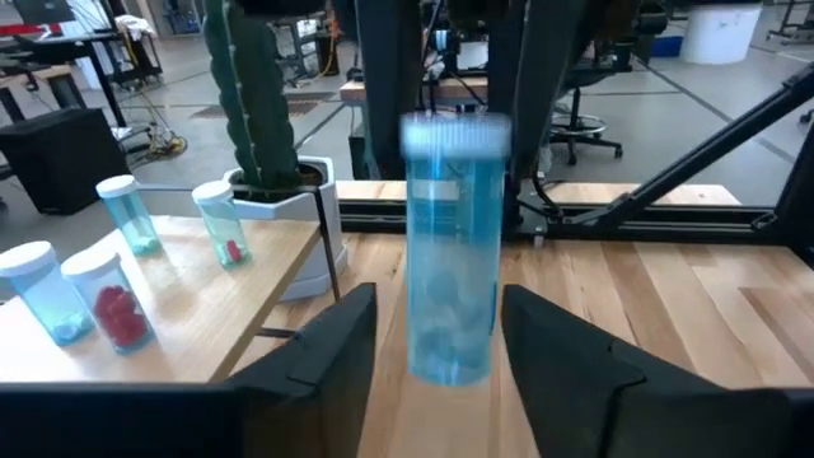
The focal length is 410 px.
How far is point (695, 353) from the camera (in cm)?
38.7
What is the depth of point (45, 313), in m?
0.24
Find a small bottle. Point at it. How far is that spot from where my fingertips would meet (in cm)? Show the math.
Where the fingertips would meet: pixel (447, 304), depth ≈ 11.0 cm
Small bottle: pixel (117, 190), depth ≈ 30.8 cm
Forward = object depth - fingertip depth = 30.8 - 11.0 = 19.8 cm
Right of the fingertips ≈ -23.0 cm
Down from the fingertips ≈ -5.1 cm
Distance = √(forward² + right² + down²) = √(19.8² + (-23.0)² + (-5.1)²) = 30.8 cm
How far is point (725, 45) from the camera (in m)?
4.39
